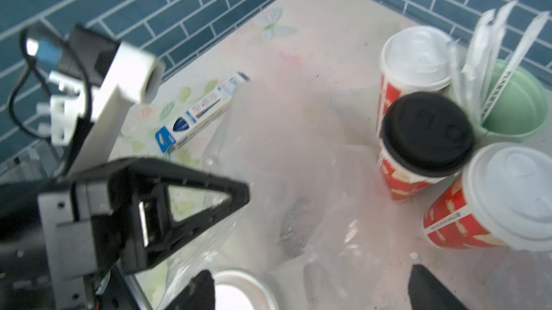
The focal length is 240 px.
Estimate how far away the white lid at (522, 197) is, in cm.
21.7
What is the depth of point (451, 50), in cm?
28.5
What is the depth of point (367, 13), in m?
0.599
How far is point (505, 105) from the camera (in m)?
0.338
